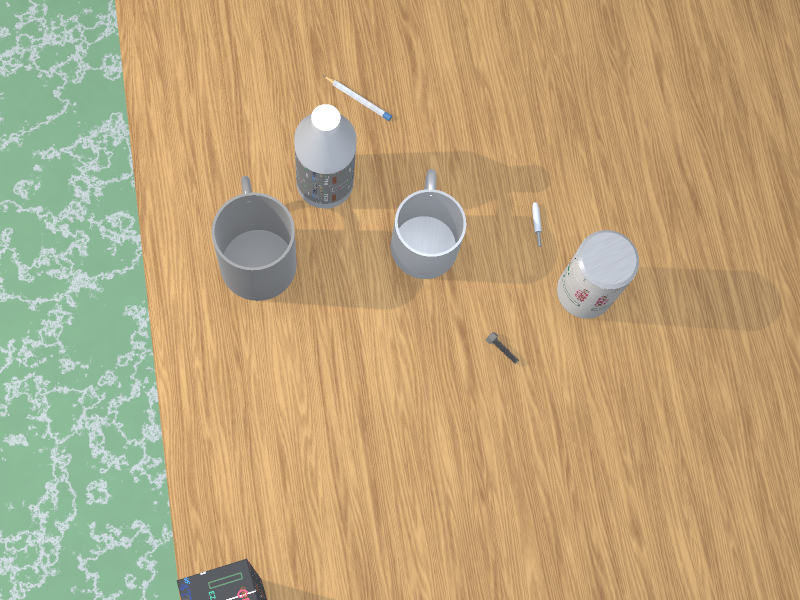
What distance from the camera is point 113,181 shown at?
7.548 feet

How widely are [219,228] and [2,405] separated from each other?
3.485ft

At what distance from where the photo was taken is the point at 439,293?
4.462 ft

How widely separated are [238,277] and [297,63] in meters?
0.310

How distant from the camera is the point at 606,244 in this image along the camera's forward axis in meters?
1.260

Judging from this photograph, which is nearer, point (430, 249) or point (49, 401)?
point (430, 249)

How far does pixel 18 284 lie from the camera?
222.9 cm

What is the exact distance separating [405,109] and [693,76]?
1.179ft

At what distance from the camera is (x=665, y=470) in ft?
4.324

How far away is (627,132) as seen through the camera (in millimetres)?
1434

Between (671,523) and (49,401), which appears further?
(49,401)

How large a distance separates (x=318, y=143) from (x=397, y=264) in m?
0.189

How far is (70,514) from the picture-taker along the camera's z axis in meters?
2.114

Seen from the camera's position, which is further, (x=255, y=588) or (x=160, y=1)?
(x=160, y=1)

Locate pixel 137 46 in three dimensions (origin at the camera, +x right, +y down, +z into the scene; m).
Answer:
(-0.314, -0.304, 1.424)

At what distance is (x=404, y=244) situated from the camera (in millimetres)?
1289

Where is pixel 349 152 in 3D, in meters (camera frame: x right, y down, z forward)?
(-0.054, -0.157, 1.267)
